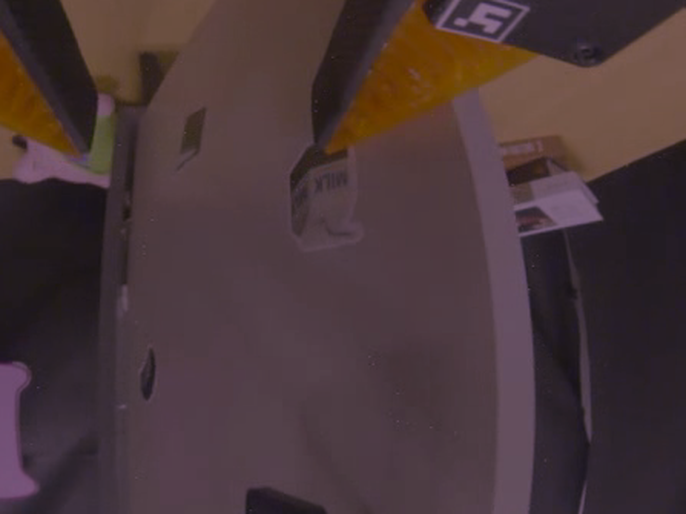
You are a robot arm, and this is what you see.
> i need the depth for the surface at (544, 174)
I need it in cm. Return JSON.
{"answer_cm": 76.8}
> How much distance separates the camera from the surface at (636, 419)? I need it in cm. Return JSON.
{"answer_cm": 100.7}
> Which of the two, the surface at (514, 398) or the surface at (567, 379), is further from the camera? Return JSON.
{"answer": "surface at (567, 379)"}
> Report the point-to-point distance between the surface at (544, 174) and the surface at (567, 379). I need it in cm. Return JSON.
{"answer_cm": 66.1}
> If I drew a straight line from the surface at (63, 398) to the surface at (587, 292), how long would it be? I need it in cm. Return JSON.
{"answer_cm": 125.9}
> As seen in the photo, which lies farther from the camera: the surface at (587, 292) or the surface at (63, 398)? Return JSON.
{"answer": "surface at (587, 292)"}
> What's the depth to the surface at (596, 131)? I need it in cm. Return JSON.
{"answer_cm": 72.6}
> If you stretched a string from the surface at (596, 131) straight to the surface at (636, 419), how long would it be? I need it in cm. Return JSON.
{"answer_cm": 78.4}
